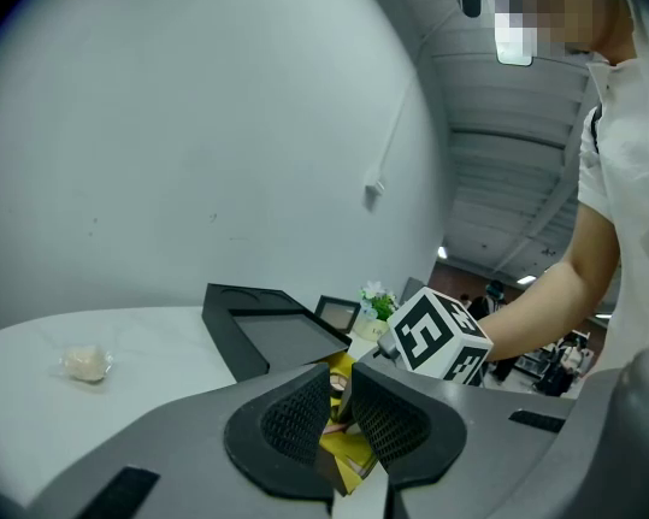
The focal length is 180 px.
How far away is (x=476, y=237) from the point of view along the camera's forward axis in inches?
125.20

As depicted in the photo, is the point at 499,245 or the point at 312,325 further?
the point at 499,245

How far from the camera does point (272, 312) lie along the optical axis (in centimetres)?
36.0

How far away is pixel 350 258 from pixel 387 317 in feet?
1.067

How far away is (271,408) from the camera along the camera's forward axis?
57 millimetres

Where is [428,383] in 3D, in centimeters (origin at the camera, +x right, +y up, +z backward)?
(4.9, -5.8, -6.7)

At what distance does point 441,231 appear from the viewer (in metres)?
1.998

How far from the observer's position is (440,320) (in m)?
0.132

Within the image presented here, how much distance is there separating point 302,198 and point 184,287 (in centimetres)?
39.9

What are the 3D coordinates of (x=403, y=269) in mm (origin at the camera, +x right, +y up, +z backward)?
(622, -70, -1350)

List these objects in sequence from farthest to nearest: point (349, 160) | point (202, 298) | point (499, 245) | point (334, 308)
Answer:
1. point (499, 245)
2. point (349, 160)
3. point (334, 308)
4. point (202, 298)

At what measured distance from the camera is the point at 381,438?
0.215 feet

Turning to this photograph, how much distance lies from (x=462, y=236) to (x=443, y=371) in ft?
14.732

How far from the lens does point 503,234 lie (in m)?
2.526

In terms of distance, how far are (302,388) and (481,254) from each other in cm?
528.5

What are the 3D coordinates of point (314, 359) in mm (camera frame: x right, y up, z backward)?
(-16, -154, -257)

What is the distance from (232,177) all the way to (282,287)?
0.348m

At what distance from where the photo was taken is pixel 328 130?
52.4cm

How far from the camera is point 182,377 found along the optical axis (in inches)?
7.41

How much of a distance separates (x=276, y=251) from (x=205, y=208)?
223mm

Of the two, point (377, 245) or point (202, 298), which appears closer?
point (202, 298)

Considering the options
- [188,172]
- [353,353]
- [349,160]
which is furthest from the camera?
[349,160]
